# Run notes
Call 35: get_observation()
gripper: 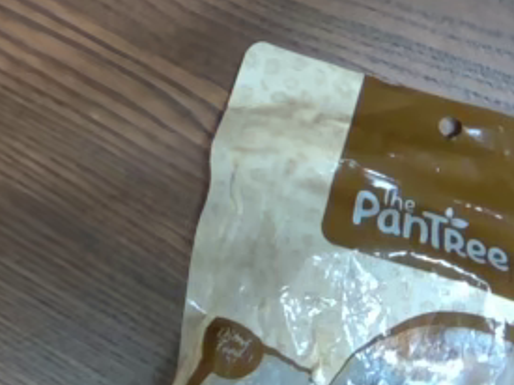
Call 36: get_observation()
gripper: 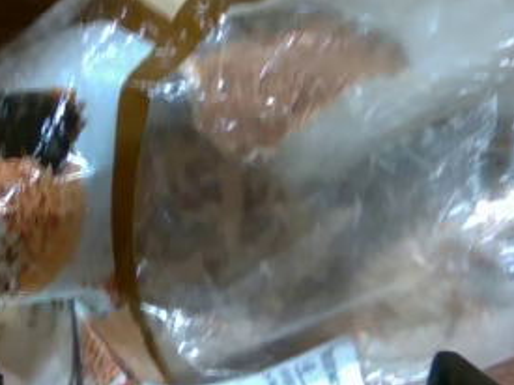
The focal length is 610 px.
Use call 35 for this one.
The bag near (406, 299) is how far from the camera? around 20.3 cm
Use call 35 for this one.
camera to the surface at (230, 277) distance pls around 21.4 cm
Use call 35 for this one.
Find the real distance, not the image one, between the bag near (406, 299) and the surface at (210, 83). around 10.2 cm
